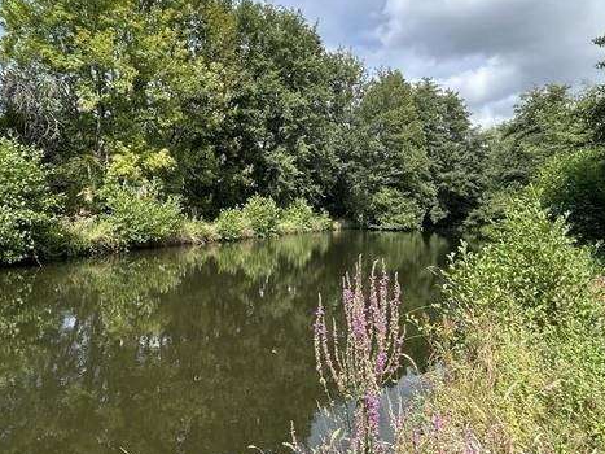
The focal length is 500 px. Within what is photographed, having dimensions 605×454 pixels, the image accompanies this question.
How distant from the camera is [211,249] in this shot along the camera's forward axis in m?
19.8

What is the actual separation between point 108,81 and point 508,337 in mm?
18132

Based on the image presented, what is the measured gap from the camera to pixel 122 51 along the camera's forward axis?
1842 cm

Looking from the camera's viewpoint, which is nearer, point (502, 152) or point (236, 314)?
point (236, 314)

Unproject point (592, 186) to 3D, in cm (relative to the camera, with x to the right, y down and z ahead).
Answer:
(873, -131, 1626)

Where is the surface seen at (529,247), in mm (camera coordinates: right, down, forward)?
(2831, 228, 6717)

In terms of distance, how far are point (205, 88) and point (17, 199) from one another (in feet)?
37.0

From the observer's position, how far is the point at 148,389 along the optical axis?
5.83 metres

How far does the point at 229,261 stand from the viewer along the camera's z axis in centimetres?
1679

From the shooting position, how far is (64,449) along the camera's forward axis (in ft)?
14.6

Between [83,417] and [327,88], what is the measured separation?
27.7m

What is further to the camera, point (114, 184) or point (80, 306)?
point (114, 184)

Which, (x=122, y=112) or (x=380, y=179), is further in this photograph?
(x=380, y=179)

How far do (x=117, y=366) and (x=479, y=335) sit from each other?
444cm

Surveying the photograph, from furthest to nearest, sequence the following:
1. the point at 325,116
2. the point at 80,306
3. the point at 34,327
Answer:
the point at 325,116 → the point at 80,306 → the point at 34,327

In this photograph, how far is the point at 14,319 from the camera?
807 centimetres

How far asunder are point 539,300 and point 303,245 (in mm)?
17067

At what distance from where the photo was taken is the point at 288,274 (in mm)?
14925

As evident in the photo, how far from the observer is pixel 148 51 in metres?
18.8

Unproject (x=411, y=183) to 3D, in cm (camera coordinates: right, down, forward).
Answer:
(797, -337, 3830)

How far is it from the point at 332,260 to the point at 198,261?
5.04 meters

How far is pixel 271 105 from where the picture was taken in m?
27.1

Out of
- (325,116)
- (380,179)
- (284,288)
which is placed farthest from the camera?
(380,179)
